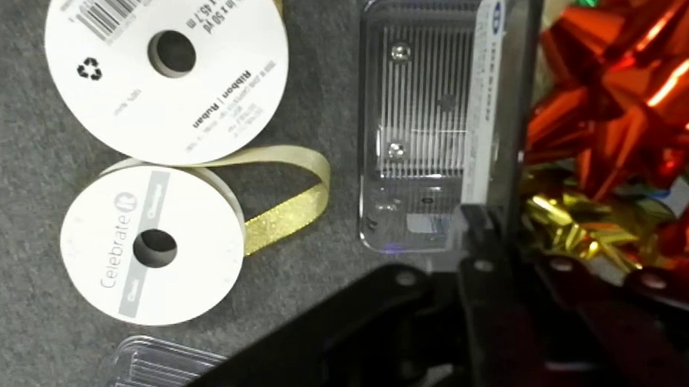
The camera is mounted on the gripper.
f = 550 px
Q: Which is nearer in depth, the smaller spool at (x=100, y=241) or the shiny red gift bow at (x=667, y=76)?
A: The shiny red gift bow
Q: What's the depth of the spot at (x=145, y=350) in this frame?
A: About 31.0 centimeters
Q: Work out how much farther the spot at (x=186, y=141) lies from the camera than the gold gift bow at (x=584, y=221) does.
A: About 11.4 centimeters
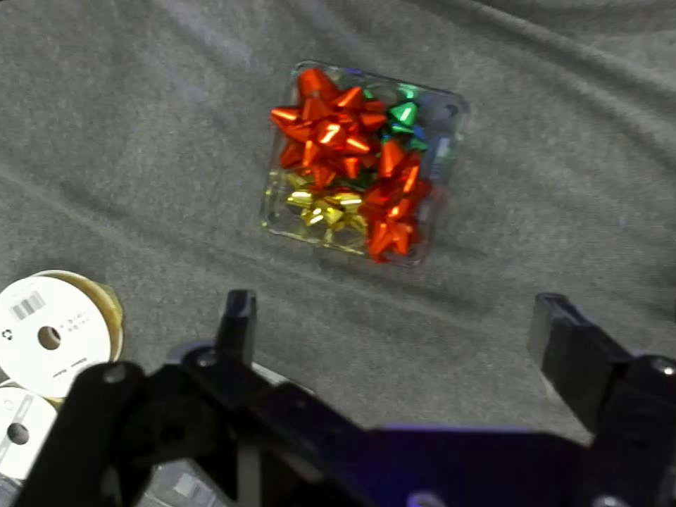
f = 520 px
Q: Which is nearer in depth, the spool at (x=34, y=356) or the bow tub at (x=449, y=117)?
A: The bow tub
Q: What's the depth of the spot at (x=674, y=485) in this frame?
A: About 7.9 centimeters
